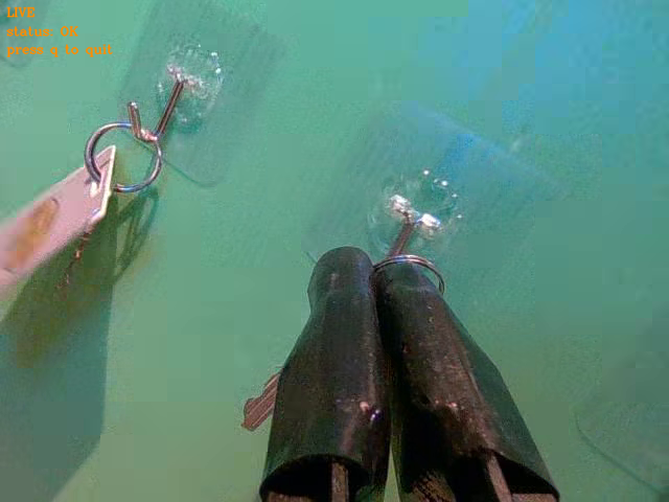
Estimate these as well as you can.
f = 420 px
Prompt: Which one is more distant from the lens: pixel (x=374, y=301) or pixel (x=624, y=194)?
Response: pixel (x=624, y=194)

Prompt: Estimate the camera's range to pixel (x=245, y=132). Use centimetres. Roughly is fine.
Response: 15

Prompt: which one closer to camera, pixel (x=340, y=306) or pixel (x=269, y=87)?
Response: pixel (x=340, y=306)

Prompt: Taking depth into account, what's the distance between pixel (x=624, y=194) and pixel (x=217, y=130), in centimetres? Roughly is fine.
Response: 13

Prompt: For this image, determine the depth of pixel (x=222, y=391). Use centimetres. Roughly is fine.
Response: 15

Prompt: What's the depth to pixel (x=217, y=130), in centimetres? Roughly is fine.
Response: 15

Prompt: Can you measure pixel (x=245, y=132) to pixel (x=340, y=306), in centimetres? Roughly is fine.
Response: 10

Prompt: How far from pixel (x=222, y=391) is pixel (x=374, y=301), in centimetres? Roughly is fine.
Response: 10

